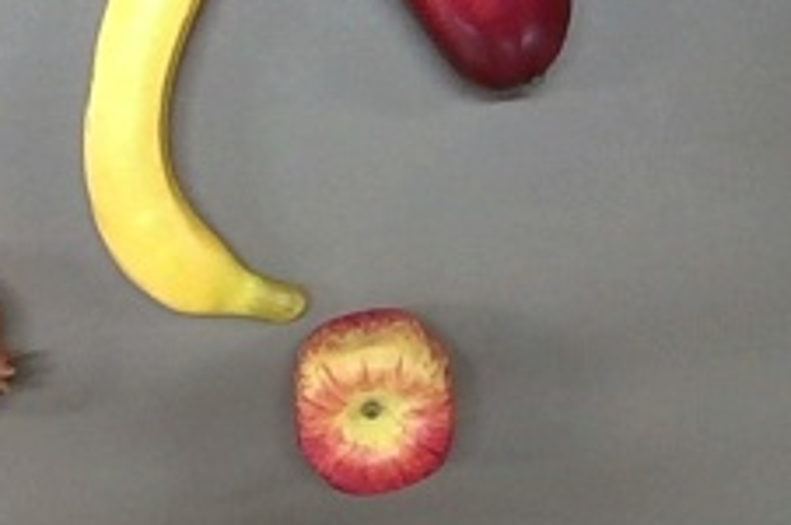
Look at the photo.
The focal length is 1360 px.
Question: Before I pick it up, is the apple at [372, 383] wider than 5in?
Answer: No.

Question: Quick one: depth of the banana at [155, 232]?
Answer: The camera is 55.5cm from the banana at [155, 232].

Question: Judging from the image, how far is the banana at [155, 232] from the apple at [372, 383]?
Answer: I'd say 10.7cm.

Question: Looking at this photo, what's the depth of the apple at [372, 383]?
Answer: The camera is 53.3cm from the apple at [372, 383].

